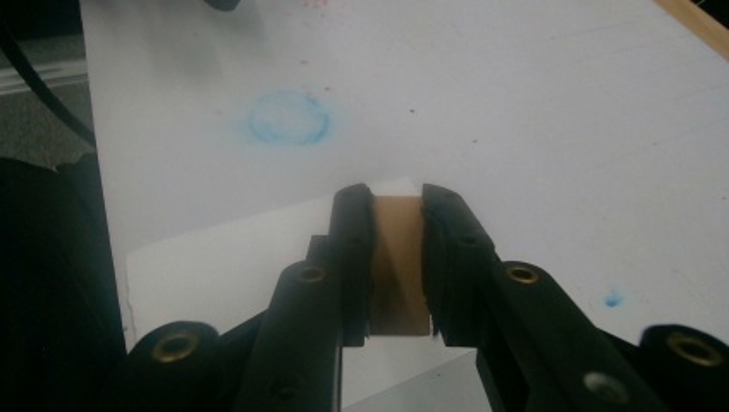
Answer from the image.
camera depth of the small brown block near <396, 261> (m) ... 0.096
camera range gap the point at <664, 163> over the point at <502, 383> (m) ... 0.185
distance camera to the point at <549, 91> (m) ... 0.273
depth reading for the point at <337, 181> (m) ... 0.210
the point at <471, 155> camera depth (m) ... 0.232
